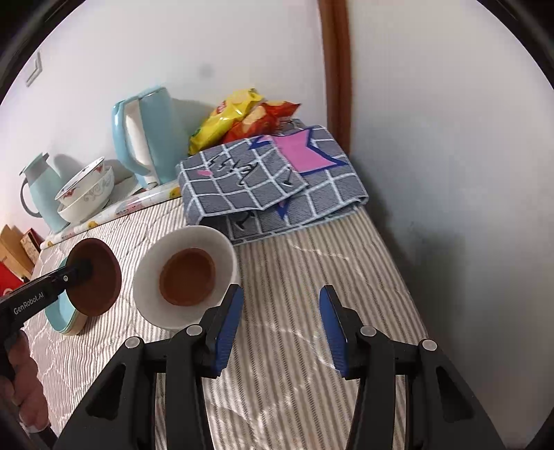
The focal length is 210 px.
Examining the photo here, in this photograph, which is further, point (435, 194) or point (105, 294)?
point (435, 194)

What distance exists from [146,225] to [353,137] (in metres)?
0.52

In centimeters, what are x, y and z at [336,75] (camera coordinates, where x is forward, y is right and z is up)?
(39.2, 13.2, 38.3)

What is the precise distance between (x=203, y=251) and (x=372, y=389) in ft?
0.72

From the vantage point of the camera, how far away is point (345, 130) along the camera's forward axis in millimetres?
497

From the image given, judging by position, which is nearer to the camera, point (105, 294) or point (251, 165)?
point (105, 294)

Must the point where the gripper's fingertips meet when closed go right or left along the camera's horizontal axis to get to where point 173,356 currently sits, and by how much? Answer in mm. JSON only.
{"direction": "left", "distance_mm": 38}

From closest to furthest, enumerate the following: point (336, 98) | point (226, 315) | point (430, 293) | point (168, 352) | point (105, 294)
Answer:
point (168, 352) < point (226, 315) < point (105, 294) < point (430, 293) < point (336, 98)

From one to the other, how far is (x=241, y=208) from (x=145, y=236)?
196 millimetres

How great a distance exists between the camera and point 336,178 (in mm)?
284

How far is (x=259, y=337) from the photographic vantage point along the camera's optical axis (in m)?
0.20

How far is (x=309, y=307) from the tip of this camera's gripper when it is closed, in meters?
0.10

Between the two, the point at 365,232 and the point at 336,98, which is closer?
the point at 365,232

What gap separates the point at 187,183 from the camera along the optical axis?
0.905ft

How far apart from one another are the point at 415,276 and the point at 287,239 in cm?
28.6

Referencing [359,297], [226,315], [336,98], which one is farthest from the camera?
[336,98]

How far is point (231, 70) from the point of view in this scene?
0.37 m

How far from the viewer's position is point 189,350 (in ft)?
0.20

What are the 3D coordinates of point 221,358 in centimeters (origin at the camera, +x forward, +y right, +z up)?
(6.9, -2.3, -4.7)

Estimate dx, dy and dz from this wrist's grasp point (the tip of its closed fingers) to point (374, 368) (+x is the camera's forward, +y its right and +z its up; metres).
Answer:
(-0.074, 0.030, -0.007)

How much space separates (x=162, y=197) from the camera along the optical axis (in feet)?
1.15

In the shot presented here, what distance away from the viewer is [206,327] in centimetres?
7.7

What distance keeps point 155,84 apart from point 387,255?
1.916 ft

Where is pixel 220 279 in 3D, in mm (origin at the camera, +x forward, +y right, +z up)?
(211, -63, -45)

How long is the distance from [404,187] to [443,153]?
0.417 feet

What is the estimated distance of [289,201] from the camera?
0.30 metres

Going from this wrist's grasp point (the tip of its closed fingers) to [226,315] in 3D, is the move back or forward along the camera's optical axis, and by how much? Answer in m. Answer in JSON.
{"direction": "back", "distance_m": 0.042}
